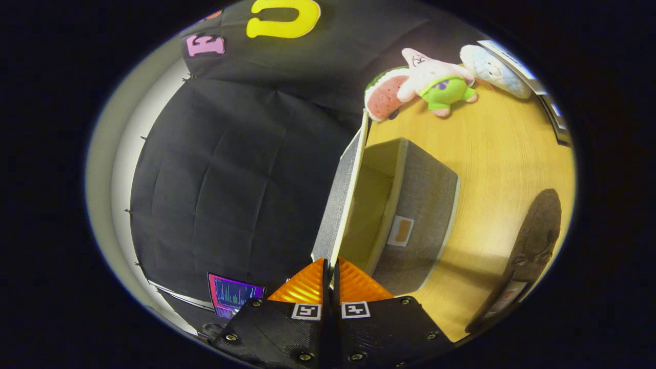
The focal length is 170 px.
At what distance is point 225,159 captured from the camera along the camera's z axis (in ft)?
2.487

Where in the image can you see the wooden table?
[492,149]

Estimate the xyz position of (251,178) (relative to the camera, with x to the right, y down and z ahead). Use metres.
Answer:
(-0.431, -0.081, 0.822)

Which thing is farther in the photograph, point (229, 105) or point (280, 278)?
point (280, 278)

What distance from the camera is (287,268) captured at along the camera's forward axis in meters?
0.903

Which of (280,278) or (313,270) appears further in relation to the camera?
(280,278)

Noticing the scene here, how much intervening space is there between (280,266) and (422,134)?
1.021 meters

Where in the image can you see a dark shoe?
(533, 246)

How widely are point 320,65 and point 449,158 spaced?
0.640 metres

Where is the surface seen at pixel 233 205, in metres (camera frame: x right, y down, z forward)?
(-0.525, 0.088, 0.783)

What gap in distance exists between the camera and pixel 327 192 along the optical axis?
993mm

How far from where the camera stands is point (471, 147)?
23.7 cm

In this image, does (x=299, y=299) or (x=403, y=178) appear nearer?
(x=299, y=299)

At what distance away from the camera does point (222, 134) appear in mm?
740

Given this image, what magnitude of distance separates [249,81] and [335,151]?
2.469 ft

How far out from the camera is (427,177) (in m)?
0.200

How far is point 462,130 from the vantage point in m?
0.259

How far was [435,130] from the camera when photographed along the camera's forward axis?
0.336m

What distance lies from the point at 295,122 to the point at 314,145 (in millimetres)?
199

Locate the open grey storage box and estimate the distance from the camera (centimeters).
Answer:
(423, 215), 19.8 centimeters
